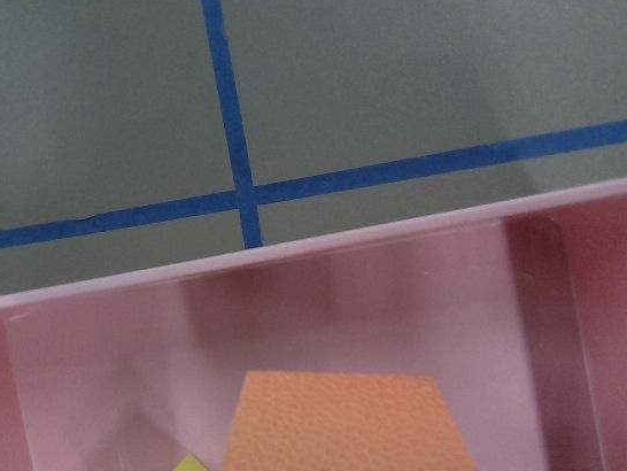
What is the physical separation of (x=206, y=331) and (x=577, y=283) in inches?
7.18

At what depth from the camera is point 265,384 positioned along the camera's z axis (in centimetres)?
16.3

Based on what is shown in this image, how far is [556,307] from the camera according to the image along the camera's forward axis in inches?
9.79

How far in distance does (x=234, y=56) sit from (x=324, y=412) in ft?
0.632

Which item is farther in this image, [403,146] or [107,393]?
[107,393]

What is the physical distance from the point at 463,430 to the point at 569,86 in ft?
0.553

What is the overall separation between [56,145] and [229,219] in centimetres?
10.8

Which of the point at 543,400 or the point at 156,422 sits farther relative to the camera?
the point at 156,422

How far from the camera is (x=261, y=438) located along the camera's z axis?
137mm

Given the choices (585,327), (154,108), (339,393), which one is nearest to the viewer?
(339,393)

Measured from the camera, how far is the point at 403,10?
0.843 feet

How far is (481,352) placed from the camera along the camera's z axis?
0.837ft

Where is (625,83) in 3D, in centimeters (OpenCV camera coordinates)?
(13.9, -6.8, 24.2)

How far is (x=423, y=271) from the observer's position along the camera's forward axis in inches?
10.16

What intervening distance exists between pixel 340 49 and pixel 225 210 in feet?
0.325

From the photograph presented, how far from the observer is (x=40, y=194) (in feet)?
0.967

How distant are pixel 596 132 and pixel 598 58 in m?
0.033

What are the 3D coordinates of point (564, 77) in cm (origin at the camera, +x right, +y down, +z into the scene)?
(11.4, -7.2, 24.6)

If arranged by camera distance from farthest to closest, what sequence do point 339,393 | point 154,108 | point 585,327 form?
point 154,108, point 585,327, point 339,393

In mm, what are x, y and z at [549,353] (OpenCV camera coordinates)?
(110, 55, 250)

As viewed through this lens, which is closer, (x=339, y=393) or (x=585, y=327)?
(x=339, y=393)

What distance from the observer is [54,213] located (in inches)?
11.56

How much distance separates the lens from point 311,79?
0.266 meters
